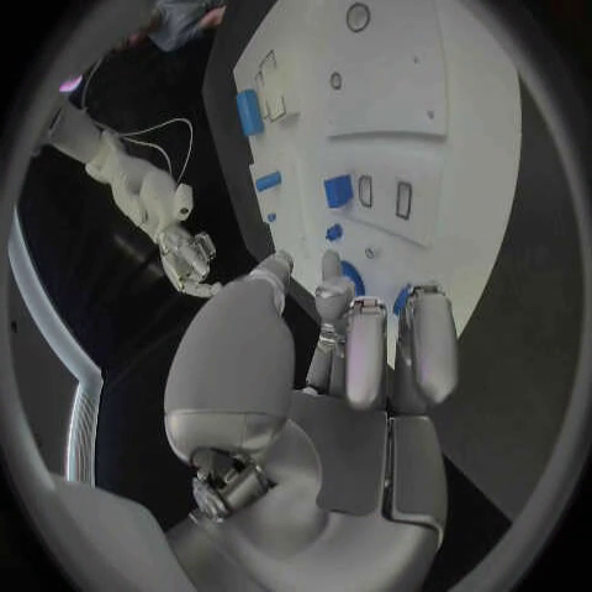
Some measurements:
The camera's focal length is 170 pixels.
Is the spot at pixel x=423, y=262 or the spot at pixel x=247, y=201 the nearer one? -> the spot at pixel x=423, y=262
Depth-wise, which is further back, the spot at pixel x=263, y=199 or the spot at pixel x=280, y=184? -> the spot at pixel x=263, y=199
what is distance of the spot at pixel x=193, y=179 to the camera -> 17.1 inches
